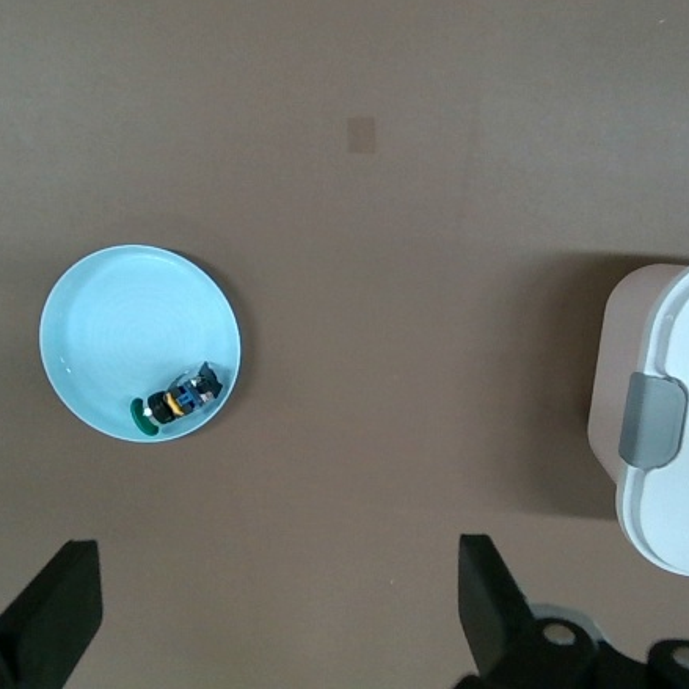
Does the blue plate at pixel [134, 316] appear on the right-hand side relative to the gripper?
Nope
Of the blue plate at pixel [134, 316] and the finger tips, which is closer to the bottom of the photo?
The finger tips
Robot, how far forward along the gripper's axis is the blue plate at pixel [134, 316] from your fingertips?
404 millimetres
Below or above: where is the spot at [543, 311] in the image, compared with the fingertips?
Above
